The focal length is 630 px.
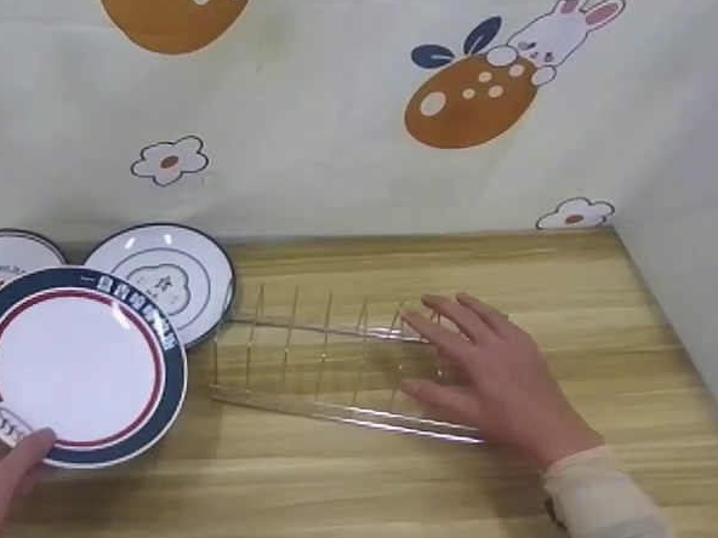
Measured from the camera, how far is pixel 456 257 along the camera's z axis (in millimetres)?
852

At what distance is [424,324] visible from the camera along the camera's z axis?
652 millimetres

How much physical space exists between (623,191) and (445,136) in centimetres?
28.3

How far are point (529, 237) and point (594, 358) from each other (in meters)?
0.186

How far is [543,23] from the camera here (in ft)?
1.969

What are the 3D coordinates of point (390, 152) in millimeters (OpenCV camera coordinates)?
(33, -131, 728)

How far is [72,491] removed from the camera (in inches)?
23.40

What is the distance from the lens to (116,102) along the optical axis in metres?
0.590

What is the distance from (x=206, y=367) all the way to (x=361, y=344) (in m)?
0.181

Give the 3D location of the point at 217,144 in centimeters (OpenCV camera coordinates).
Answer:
(-15.7, -13.9, 68.8)

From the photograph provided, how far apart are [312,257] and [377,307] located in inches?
4.41

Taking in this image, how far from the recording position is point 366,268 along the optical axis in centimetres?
82.0

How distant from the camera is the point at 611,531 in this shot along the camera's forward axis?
54.0cm

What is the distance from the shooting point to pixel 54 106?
0.578m

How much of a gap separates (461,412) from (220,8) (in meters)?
0.415

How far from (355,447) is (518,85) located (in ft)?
1.304

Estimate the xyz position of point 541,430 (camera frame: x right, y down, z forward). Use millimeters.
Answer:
(151, 137, 584)

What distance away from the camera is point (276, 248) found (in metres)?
0.831
